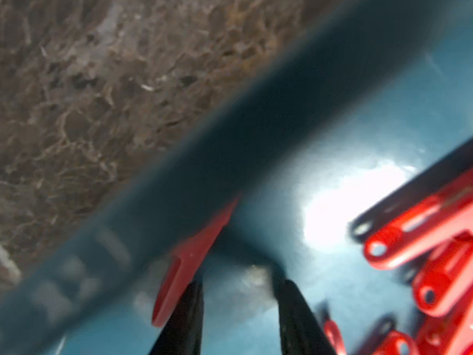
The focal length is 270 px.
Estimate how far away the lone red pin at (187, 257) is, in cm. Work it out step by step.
Physical size ~ 1.1 cm
Edges: (173, 249), (200, 266)
Size in pixels = sqrt((200 - 173)**2 + (266 - 249)**2) = 32 px
Distance = focal length * physical size / size in pixels = 270 * 1.1 / 32 = 9.3 cm
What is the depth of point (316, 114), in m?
0.083
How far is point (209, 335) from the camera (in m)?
0.102
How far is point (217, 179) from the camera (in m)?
0.089
